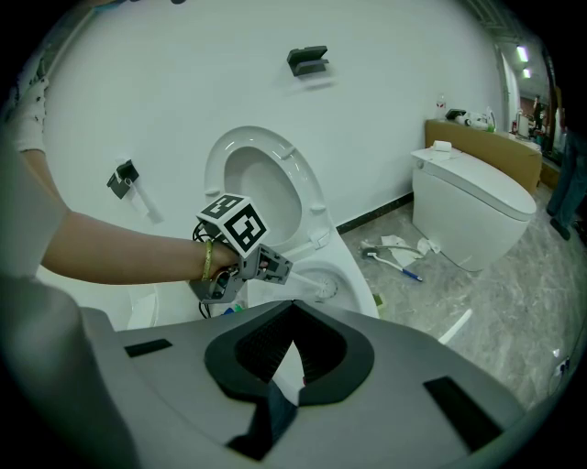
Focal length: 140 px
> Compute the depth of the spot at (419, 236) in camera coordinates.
Its depth is about 73.2 centimetres.
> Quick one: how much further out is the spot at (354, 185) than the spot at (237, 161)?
My estimate is 44.9 centimetres.
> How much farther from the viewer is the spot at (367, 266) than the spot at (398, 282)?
by 14.7 centimetres
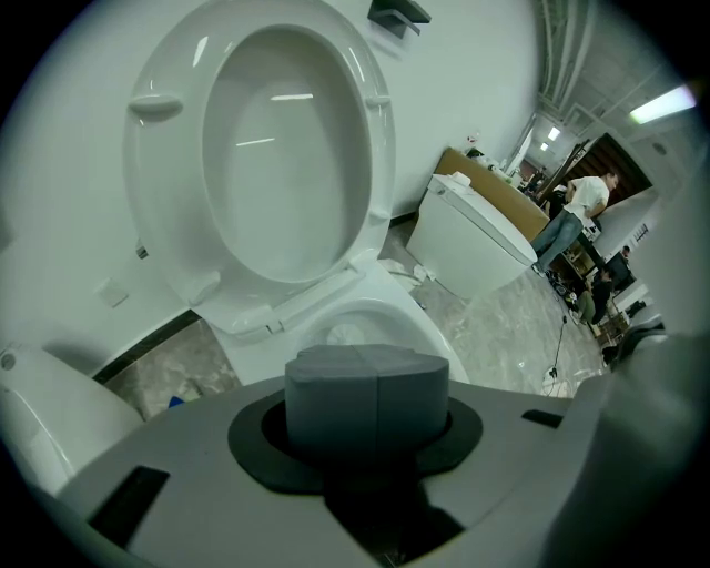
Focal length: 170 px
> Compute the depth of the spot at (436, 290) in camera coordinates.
Its depth is about 95.6 centimetres.
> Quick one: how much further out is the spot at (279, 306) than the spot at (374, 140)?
My estimate is 7.3 centimetres.
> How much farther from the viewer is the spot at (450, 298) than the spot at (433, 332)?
by 60.3 centimetres
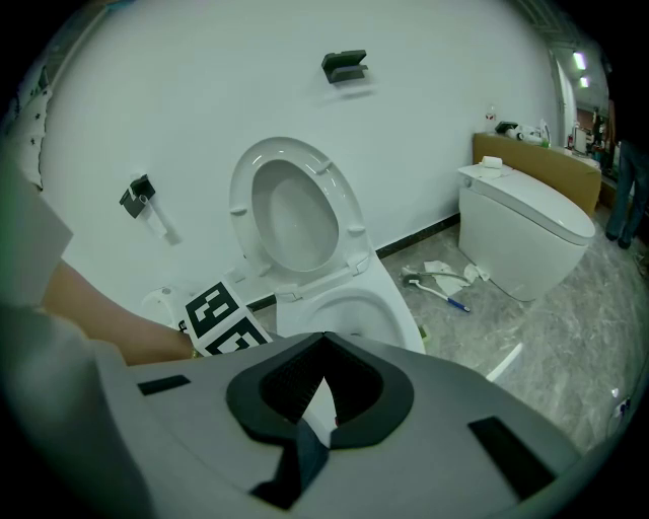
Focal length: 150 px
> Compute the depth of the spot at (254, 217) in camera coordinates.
Its depth is about 38.5 centimetres.
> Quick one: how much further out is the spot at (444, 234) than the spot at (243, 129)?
My estimate is 46.1 centimetres.
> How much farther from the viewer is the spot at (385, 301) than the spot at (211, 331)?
by 26.5 centimetres
